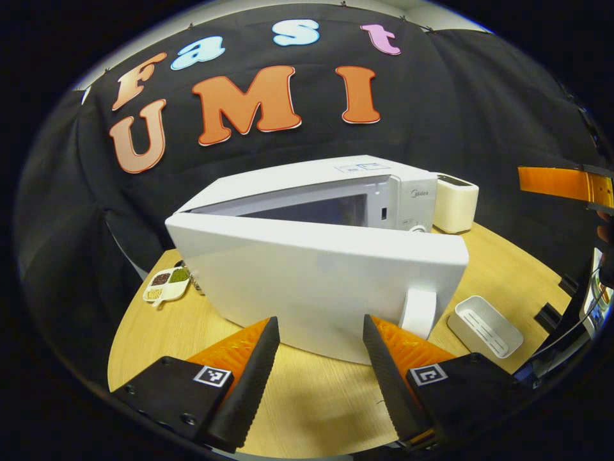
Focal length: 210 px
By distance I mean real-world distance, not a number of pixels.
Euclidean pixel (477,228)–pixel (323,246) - 639 mm.
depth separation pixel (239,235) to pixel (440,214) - 307 mm.
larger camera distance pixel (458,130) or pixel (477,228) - Pixel (458,130).
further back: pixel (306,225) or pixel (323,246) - Pixel (306,225).
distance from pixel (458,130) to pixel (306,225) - 886 mm.
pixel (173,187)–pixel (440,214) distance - 928 mm.
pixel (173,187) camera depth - 667 mm.
